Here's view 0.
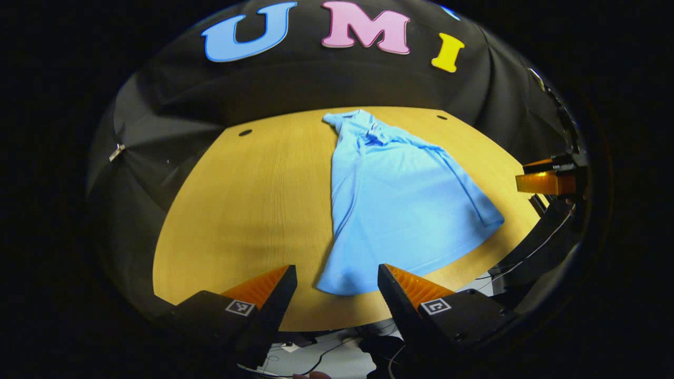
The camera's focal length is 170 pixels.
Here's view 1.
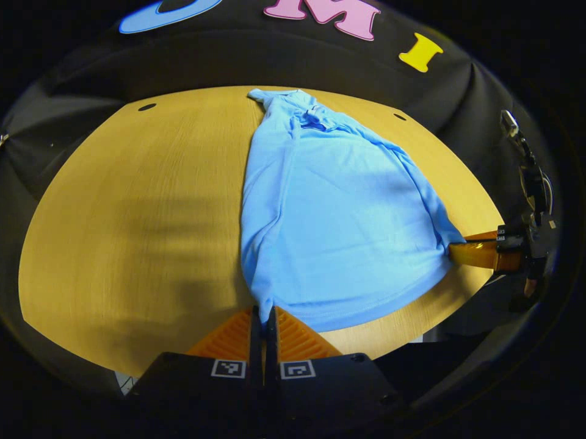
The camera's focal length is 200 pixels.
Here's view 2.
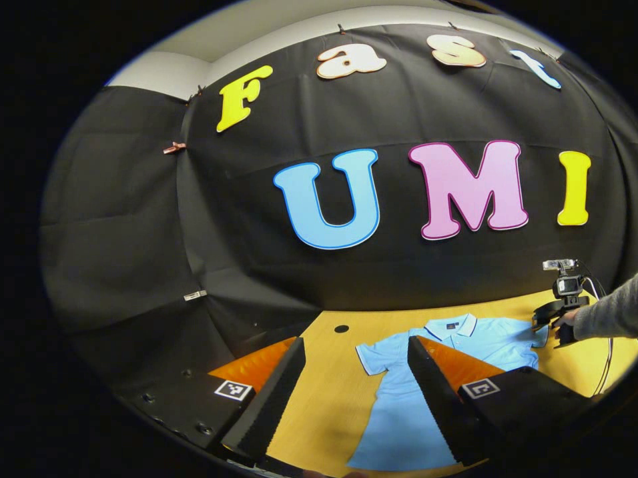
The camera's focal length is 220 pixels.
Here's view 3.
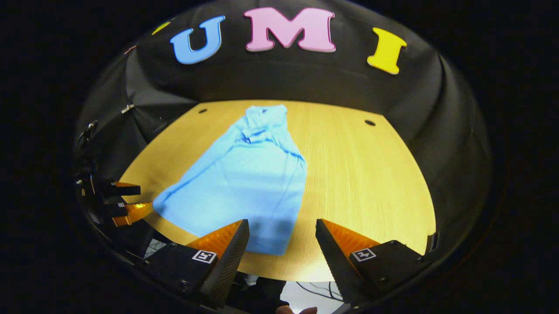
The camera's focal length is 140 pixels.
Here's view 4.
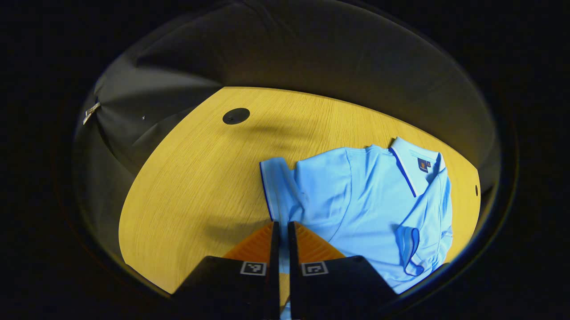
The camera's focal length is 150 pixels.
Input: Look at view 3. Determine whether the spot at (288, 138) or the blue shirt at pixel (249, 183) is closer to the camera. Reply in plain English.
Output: The blue shirt at pixel (249, 183), I think.
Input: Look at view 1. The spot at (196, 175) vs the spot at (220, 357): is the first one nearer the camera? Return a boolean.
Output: False
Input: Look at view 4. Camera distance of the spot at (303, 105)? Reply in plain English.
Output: 256 millimeters.
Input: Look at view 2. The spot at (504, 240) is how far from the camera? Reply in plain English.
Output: Somewhere near 471 millimeters.
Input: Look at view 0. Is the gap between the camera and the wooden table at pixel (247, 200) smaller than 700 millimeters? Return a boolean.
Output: True
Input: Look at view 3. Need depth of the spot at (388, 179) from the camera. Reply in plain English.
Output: About 288 millimeters from the camera.
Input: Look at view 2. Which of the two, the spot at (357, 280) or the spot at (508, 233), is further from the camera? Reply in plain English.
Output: The spot at (357, 280) is further.
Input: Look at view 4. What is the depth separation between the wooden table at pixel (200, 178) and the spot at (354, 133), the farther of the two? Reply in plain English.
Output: 38 millimeters farther.
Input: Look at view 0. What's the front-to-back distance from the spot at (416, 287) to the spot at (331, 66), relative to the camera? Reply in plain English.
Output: It's 333 millimeters farther away.
